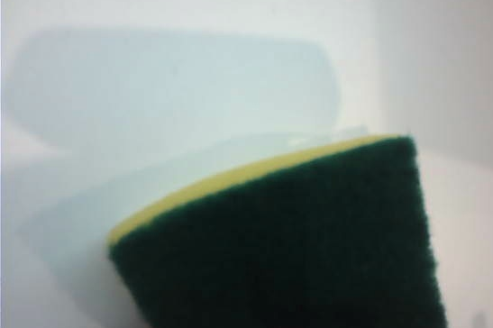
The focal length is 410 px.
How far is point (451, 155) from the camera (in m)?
0.14
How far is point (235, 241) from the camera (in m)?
0.09
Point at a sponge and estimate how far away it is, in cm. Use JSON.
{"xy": [297, 252], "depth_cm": 9.0}
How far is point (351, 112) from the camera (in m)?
0.12
